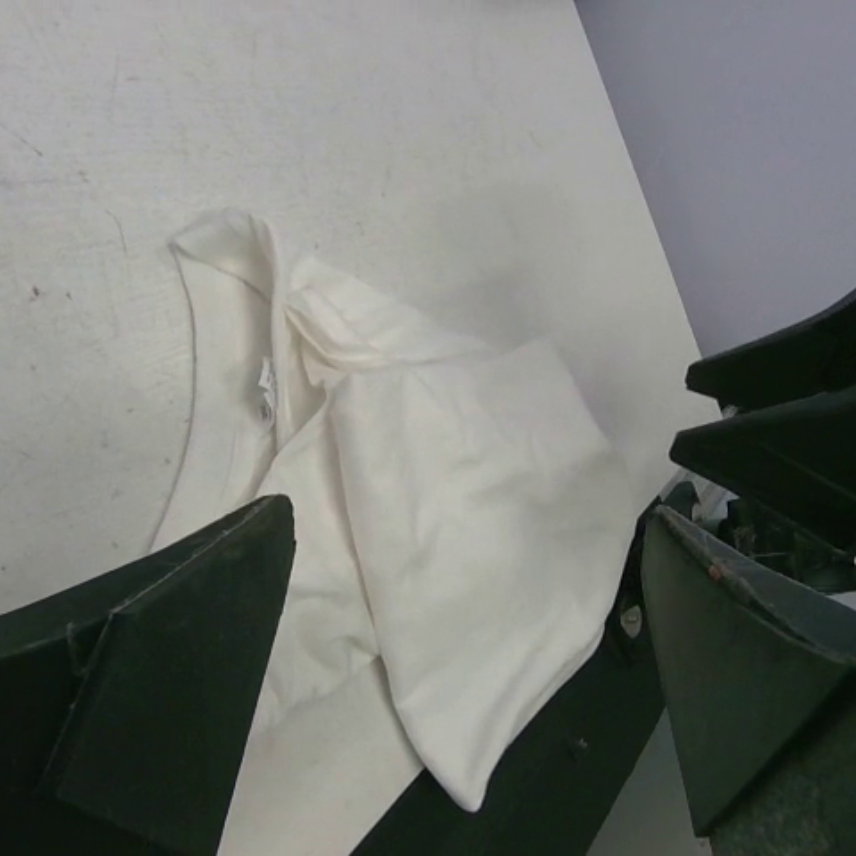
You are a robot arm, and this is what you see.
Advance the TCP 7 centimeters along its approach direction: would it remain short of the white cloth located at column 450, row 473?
yes
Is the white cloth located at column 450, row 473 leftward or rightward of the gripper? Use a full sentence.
Aligning the TCP with the white cloth located at column 450, row 473 requires a shift to the left.
